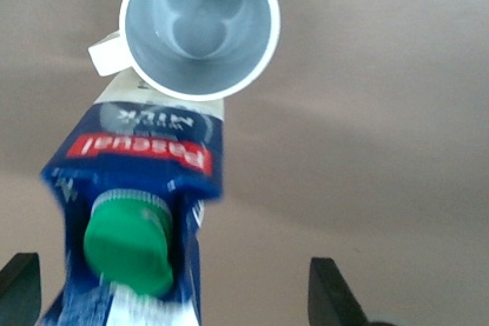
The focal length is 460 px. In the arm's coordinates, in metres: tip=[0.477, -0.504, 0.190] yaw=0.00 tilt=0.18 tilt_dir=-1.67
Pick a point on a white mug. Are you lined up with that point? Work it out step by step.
White mug: at (196, 34)
Spot straight below the gripper: (175, 282)
Offset right in the picture ≈ 0.004 m
Offset up in the picture ≈ 0.069 m
Picture right, in the arm's axes = (cos(yaw), sin(yaw)) = (cos(0.00), sin(0.00)) = (1.000, 0.000)
Picture up, in the arm's axes = (-sin(yaw), cos(yaw)) = (0.000, 1.000)
Move = offset right · picture right + offset up · picture up = 0.004 · (1.000, 0.000) + 0.069 · (0.000, 1.000) = (0.004, 0.069) m
Goal = tip + move = (0.477, -0.504) + (0.004, 0.069) = (0.481, -0.435) m
Distance to move = √(0.004² + 0.069²) = 0.069 m
Lined up (within 0.02 m)? 0.069 ≥ 0.02, so no
